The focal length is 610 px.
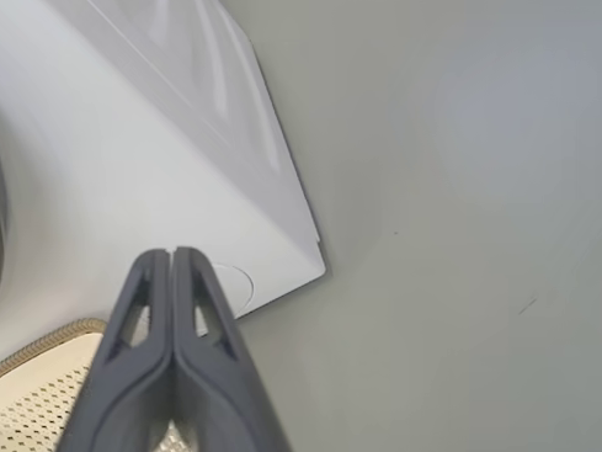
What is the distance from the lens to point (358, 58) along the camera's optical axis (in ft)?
2.398

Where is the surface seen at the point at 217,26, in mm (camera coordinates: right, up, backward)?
(-91, 225, -665)

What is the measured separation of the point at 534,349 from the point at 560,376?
0.95 inches

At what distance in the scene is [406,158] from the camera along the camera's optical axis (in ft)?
2.036

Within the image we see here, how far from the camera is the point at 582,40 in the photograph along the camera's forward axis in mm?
587

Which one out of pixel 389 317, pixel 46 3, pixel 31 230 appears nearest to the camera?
pixel 46 3

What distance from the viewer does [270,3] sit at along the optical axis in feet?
2.953

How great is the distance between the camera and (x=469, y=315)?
509mm

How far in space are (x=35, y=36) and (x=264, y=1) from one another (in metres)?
0.639

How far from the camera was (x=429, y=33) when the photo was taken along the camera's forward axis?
0.695 meters

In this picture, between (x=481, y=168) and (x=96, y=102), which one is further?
(x=481, y=168)

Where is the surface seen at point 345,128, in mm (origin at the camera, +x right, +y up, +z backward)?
(46, 106, -682)

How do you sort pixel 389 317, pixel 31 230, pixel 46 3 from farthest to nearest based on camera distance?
1. pixel 389 317
2. pixel 31 230
3. pixel 46 3

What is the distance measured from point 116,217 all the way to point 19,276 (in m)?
0.107

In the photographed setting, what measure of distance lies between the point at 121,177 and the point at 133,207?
3.2cm

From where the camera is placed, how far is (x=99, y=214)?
0.442 meters

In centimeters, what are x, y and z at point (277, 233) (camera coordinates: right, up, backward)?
(-2.0, -0.6, -51.2)

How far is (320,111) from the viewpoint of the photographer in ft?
2.343

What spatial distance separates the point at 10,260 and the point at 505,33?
0.515 metres

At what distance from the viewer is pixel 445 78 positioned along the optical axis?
25.45 inches

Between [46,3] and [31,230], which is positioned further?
[31,230]

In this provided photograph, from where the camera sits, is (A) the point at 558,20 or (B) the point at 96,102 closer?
(B) the point at 96,102

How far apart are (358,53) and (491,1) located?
0.147 metres
